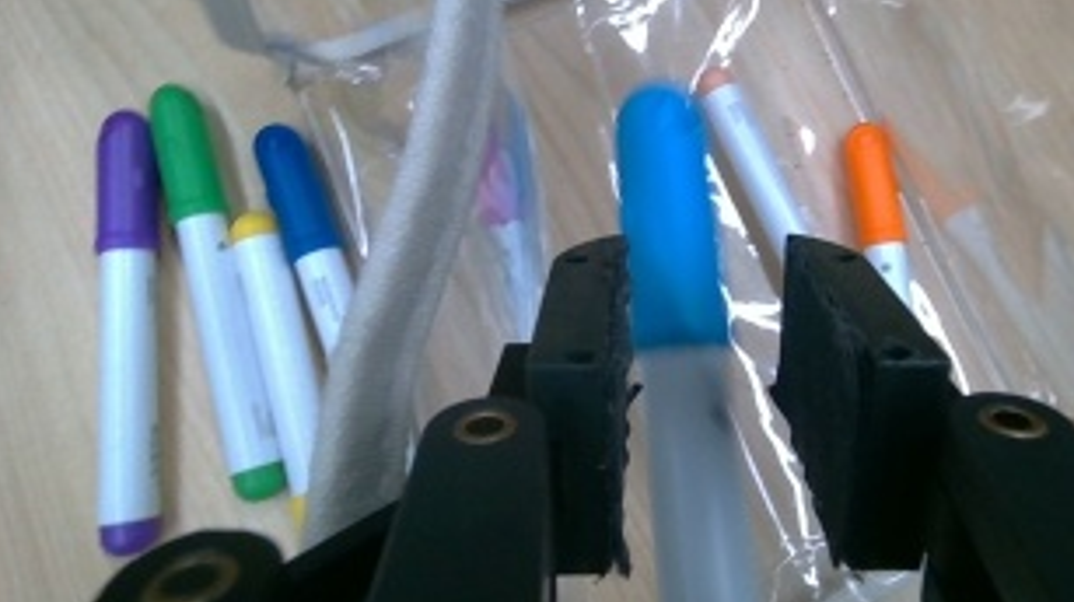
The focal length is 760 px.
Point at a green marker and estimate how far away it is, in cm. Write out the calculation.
Location: (176, 124)
Endpoints: (169, 85), (263, 497)
Span in pixels = √((263 − 169)² + (497 − 85)²) = 423 px
Actual span ≈ 13.3 cm
Distance from the camera = focal length × actual span ÷ span in pixels = 760 × 13.3 ÷ 423 = 23.9 cm
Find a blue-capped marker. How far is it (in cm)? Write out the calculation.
Location: (285, 162)
Endpoints: (283, 245), (337, 229)
Span in pixels = √((337 − 283)² + (245 − 229)²) = 56 px
Actual span ≈ 1.7 cm
Distance from the camera = focal length × actual span ÷ span in pixels = 760 × 1.7 ÷ 56 = 23.1 cm
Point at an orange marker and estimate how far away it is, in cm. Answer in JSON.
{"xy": [869, 141], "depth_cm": 27.8}
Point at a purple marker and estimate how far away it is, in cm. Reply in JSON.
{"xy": [127, 148], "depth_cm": 23.7}
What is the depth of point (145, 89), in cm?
25.6
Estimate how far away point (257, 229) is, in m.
0.24
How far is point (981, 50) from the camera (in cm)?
31.0
